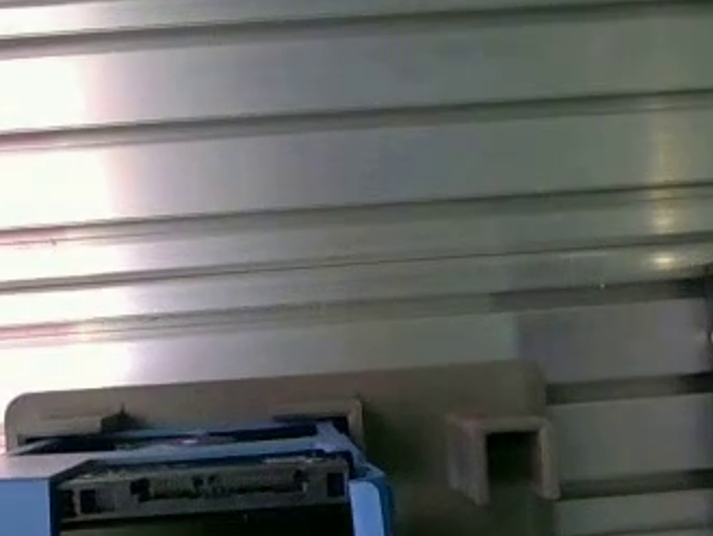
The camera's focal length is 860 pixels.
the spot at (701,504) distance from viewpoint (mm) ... 357
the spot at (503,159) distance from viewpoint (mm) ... 364
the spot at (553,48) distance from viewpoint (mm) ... 370
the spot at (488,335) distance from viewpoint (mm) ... 356
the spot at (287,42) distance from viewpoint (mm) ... 361
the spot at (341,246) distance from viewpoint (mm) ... 355
